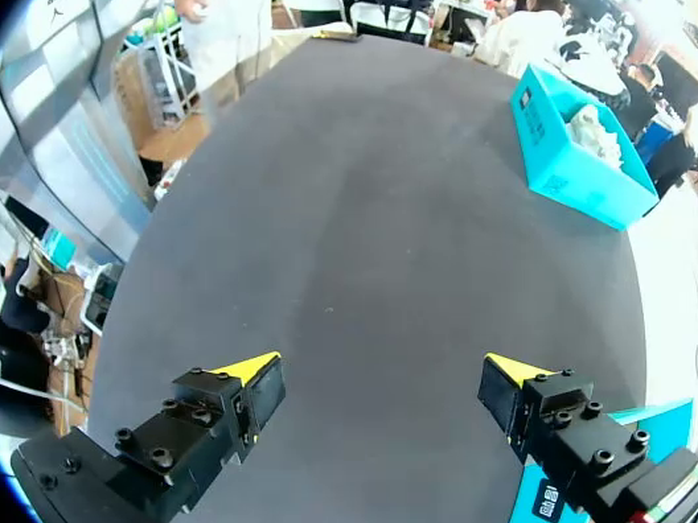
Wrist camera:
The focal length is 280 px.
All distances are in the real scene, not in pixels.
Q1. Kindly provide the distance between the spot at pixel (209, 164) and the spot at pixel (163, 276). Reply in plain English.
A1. I get 216 mm.

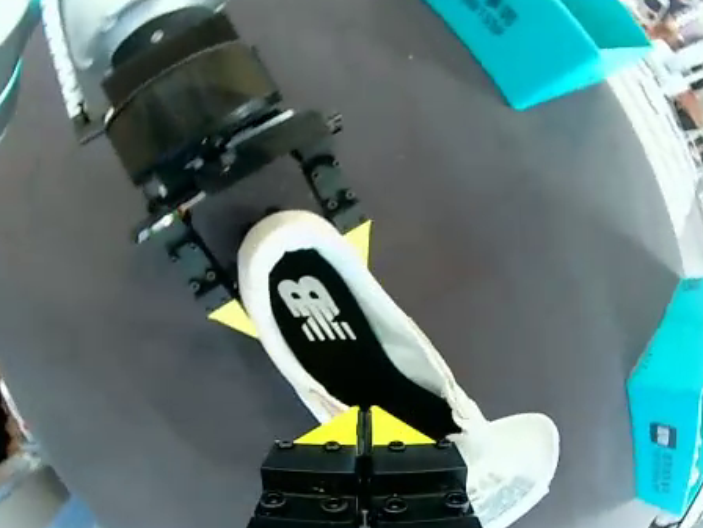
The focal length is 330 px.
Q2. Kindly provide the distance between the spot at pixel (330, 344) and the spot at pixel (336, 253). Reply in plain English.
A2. I get 79 mm.

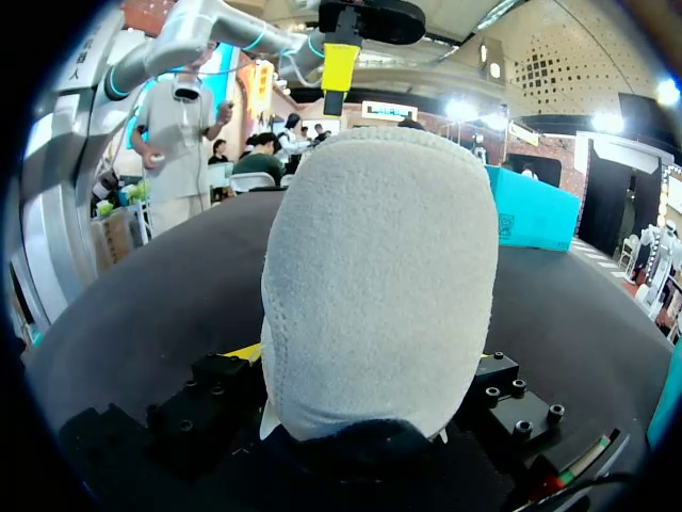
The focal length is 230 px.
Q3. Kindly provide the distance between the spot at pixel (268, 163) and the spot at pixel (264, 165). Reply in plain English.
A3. I get 30 mm.

